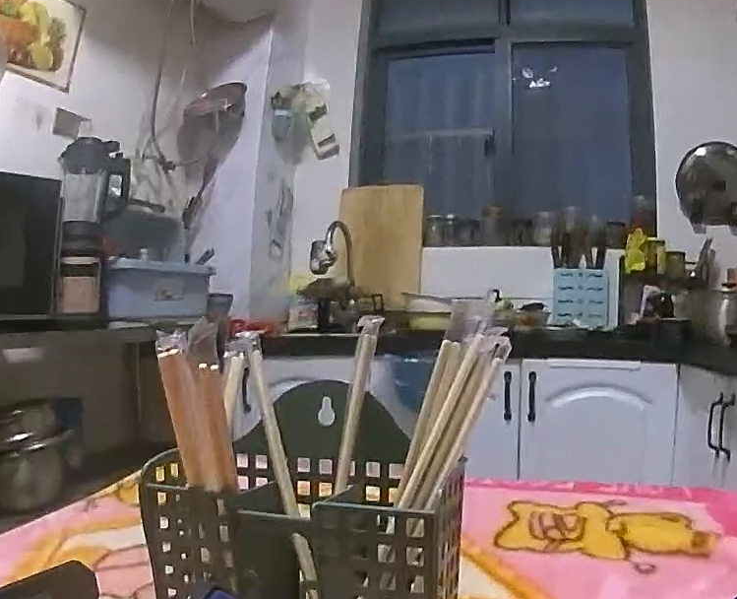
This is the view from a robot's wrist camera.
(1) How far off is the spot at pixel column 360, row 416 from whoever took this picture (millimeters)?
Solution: 349 mm
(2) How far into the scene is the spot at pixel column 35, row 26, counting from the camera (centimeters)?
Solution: 140.4 cm
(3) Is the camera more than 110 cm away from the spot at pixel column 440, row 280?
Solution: yes
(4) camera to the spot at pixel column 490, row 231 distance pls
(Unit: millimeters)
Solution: 2158 mm
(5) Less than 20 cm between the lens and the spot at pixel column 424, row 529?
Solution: no
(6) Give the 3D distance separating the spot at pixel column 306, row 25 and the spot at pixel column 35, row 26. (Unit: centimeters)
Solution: 122.4 cm
